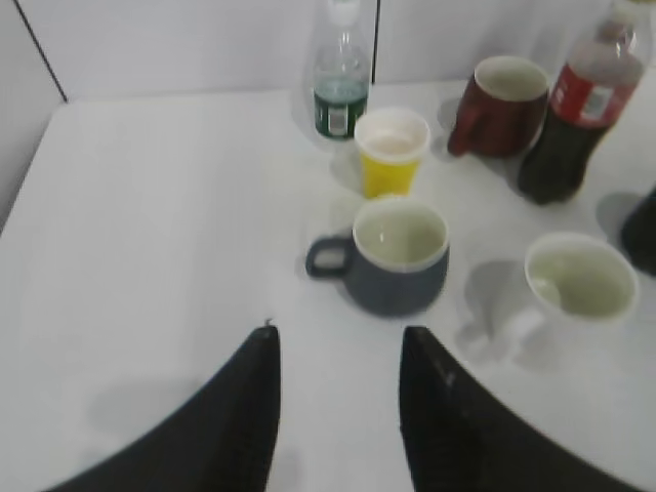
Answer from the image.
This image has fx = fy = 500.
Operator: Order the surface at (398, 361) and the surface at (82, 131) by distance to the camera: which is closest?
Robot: the surface at (398, 361)
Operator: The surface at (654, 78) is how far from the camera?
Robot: 66.9 centimetres
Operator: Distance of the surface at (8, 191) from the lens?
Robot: 56.5 centimetres
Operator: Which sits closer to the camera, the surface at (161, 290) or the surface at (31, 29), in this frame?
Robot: the surface at (161, 290)
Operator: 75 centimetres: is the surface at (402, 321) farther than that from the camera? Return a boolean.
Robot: false
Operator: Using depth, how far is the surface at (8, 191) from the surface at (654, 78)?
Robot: 80.6 centimetres
